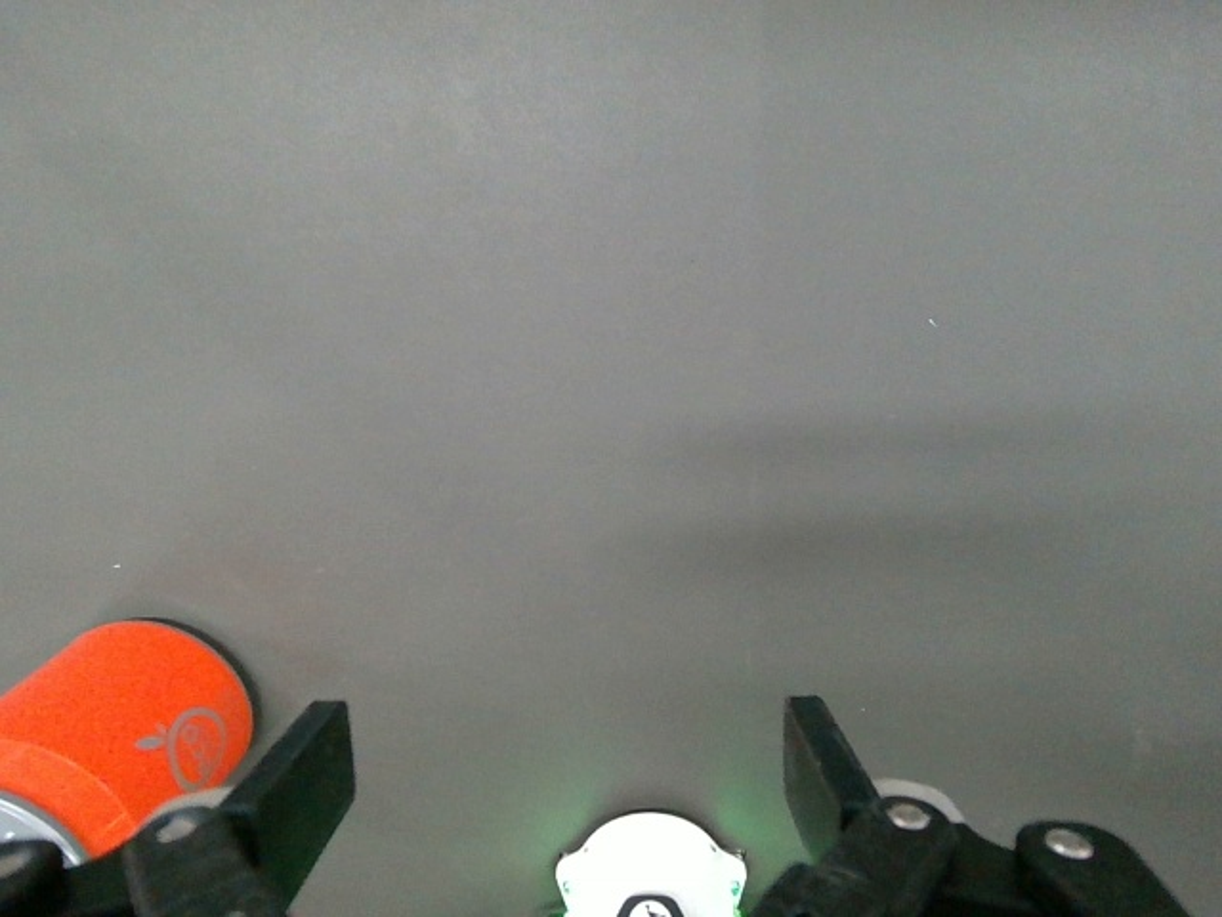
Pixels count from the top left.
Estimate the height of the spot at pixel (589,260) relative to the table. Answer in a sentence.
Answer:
It's 0 millimeters up.
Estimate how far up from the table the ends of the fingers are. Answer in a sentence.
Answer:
The drop is 446 millimeters.
